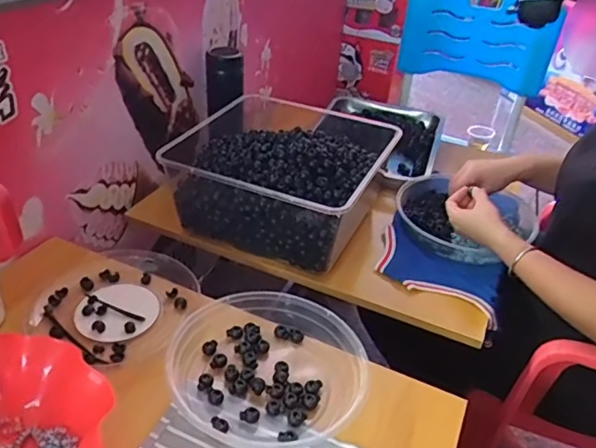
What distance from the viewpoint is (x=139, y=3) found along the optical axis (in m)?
0.79

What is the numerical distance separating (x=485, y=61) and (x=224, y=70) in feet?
2.65

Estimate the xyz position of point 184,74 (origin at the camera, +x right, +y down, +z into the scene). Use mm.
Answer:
(-207, -270, 941)

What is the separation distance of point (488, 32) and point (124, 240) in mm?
1047

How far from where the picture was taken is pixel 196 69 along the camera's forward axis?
962 millimetres

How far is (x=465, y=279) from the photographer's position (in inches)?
31.28

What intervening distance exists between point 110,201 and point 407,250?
0.50 meters

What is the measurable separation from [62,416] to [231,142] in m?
0.51

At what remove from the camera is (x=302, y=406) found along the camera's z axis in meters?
0.53

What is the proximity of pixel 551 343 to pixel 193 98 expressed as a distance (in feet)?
2.40

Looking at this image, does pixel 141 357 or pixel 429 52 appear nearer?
pixel 141 357

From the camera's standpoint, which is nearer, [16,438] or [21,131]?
[16,438]

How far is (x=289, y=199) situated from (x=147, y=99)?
35.3 cm

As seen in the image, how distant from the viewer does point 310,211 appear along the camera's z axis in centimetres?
69.7

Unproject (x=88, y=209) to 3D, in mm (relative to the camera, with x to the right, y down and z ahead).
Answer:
(-332, -24, 813)

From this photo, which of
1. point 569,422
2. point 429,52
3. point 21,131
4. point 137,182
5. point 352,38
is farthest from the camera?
point 352,38

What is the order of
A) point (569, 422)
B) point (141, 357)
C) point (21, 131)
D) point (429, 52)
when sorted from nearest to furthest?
point (141, 357)
point (21, 131)
point (569, 422)
point (429, 52)

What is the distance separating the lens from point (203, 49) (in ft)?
3.17

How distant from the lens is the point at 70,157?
0.74 metres

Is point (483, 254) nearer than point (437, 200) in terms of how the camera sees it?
Yes

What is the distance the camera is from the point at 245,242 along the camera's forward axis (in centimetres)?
79.2

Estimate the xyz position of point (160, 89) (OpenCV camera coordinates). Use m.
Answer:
(-0.237, -0.231, 0.889)

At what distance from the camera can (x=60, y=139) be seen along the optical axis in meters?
0.72
